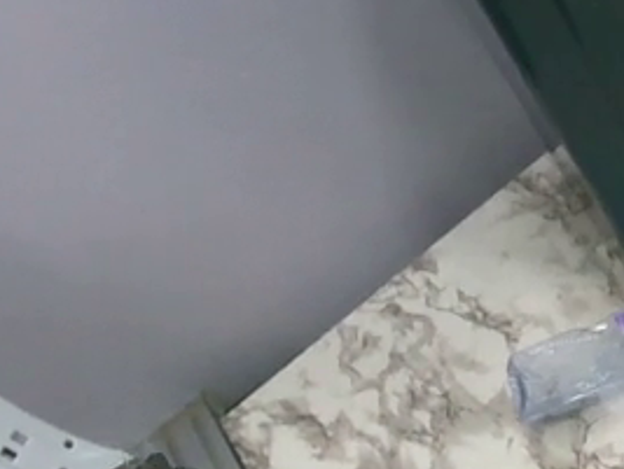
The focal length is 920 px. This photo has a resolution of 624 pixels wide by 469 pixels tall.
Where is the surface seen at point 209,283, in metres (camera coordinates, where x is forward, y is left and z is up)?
(0.830, 0.087, -0.045)

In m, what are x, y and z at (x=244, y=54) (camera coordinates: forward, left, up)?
(0.777, 0.051, 0.141)

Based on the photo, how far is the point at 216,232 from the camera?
81.7 cm

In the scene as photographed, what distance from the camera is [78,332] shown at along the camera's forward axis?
80.9 cm

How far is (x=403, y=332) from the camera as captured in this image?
2.494ft

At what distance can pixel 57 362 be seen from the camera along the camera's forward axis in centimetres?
81.2

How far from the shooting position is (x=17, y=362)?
0.80 metres

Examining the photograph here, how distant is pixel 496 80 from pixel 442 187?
11.0cm

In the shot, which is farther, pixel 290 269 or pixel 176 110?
pixel 290 269

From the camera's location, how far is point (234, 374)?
2.842 feet

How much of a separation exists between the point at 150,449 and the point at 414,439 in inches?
11.66

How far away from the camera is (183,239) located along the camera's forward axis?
31.88 inches

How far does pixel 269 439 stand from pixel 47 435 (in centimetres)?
25.9

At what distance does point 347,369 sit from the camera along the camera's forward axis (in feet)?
2.52

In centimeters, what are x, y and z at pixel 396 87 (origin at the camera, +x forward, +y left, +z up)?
(82.4, -7.6, 12.7)

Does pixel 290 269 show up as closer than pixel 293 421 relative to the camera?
No

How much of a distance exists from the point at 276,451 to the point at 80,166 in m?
0.27

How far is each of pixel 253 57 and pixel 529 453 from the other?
1.293ft

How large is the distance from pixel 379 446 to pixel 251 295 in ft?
0.74

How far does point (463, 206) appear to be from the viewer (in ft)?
2.89
